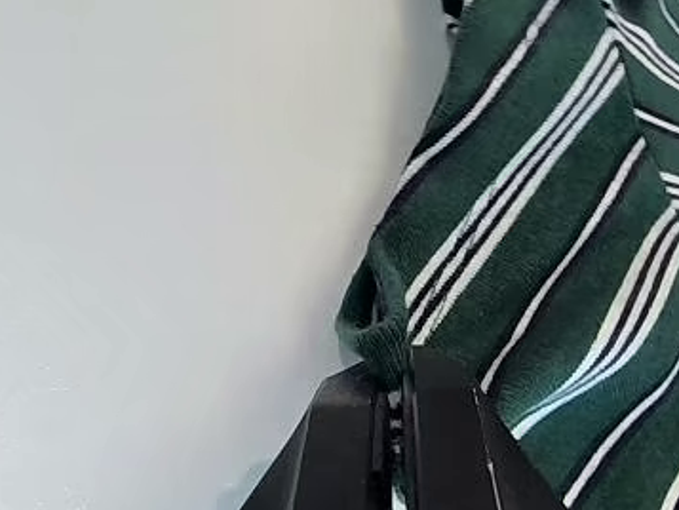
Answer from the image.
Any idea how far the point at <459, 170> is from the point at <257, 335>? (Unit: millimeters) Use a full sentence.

A straight line from the point at <459, 170> to the point at <257, 335> would be 57 mm long.

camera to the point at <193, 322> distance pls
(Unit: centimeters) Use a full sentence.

Measured from the camera, the point at <193, 322> is 11.4 cm away.

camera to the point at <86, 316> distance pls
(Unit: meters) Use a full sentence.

The point at <86, 316> appears at a camera distance of 0.109 m.

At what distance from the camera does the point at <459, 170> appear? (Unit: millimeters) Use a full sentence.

From the viewpoint of this photo, the point at <459, 170> is 129 mm away.

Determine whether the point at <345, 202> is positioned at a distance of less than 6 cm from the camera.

no

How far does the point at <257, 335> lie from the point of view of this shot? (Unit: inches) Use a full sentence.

From the lens, the point at <257, 335> is about 4.6 in away.

